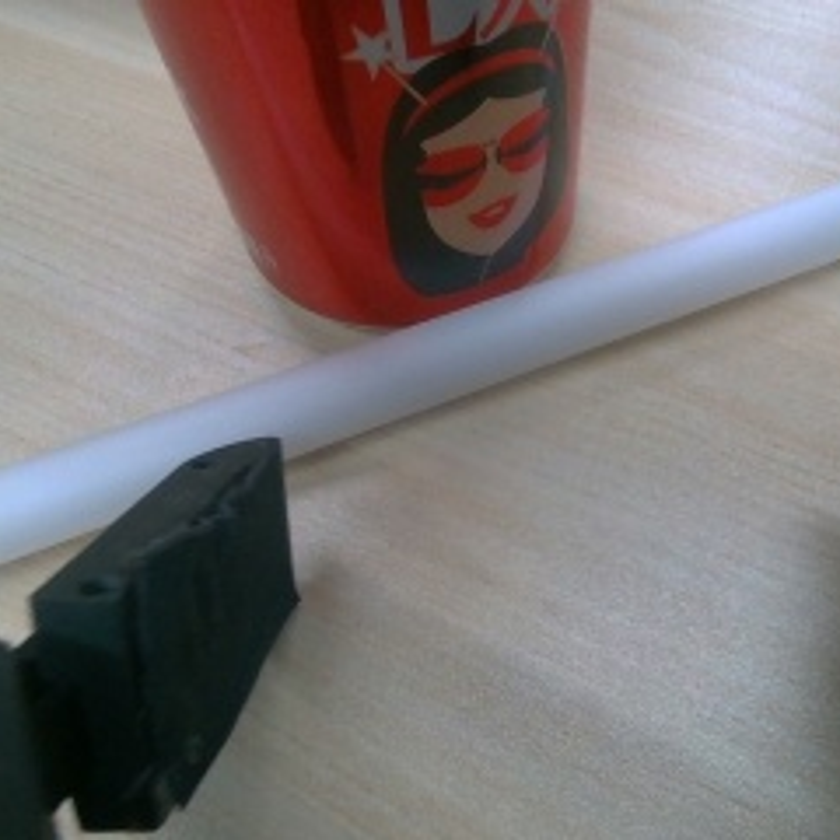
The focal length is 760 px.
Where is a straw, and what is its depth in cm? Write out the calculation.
Location: (442, 362)
Edge pixels: (371, 342), (398, 417)
Size in the image = √((398 − 371)² + (417 − 342)²) = 80 px
True size ≈ 1.2 cm
Depth = focal length × true size / size in the image = 760 × 1.2 / 80 = 11.4 cm
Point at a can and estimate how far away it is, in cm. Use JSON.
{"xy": [376, 148], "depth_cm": 8.8}
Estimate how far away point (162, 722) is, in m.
0.06
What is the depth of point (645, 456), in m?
0.11
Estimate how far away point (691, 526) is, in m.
0.11
